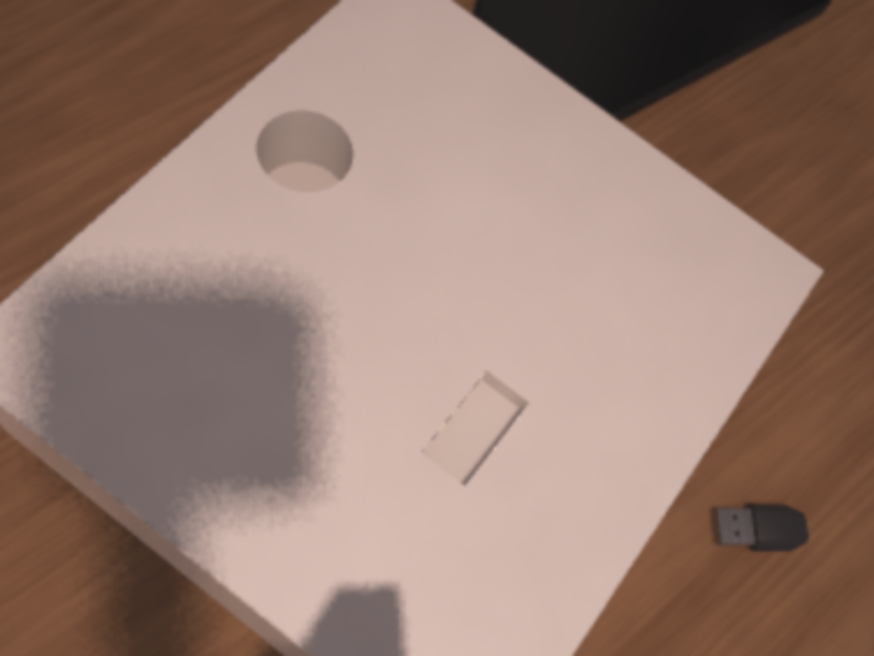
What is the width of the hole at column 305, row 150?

3 centimetres

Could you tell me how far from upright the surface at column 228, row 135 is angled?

90°

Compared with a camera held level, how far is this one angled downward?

63°

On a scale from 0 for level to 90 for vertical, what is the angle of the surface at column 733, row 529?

2°

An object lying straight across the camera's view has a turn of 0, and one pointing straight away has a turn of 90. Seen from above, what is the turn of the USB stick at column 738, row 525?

1°

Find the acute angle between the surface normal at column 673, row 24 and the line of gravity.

0°

